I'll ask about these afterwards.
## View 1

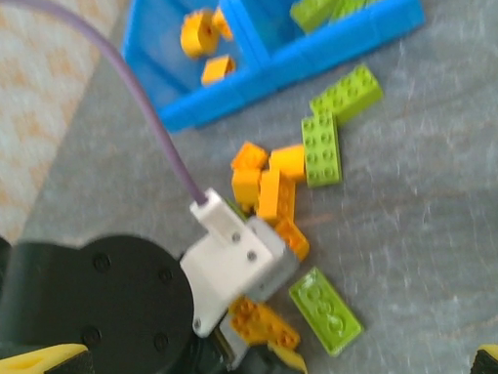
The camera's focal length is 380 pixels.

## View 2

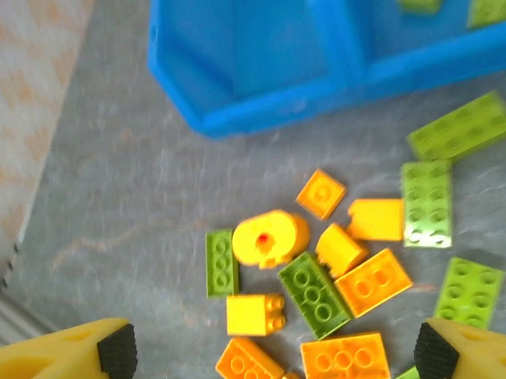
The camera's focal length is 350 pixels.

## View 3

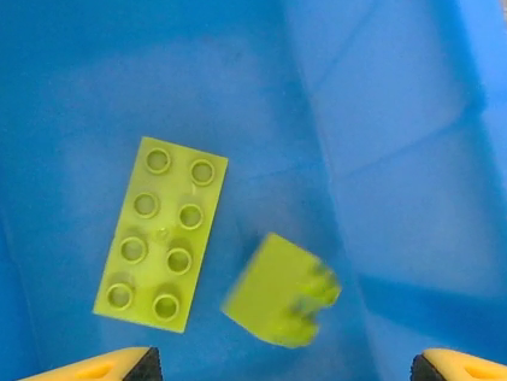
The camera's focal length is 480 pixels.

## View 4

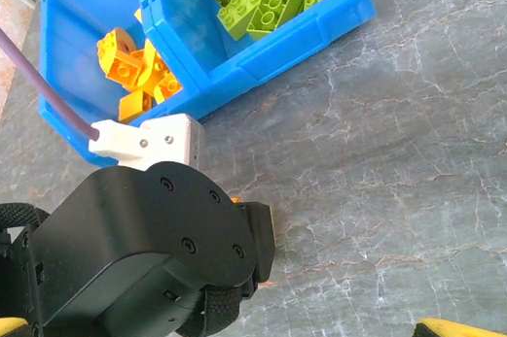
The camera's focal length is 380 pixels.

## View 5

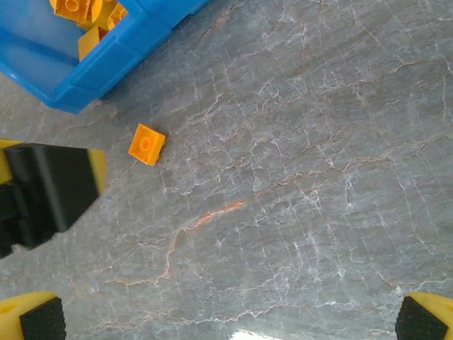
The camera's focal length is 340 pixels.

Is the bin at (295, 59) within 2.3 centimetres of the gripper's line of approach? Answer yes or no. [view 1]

no

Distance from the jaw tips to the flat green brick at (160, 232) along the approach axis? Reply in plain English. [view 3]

7.5 centimetres along the approach axis.

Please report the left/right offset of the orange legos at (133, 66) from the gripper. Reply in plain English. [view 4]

For the orange legos at (133, 66): 9.8 centimetres left.

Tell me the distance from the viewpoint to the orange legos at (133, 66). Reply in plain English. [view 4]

Around 42.7 centimetres.

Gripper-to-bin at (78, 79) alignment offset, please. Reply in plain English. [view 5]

The move is 14.7 centimetres left and 1.7 centimetres up.

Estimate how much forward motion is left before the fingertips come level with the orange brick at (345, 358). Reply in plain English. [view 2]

About 11.6 centimetres.

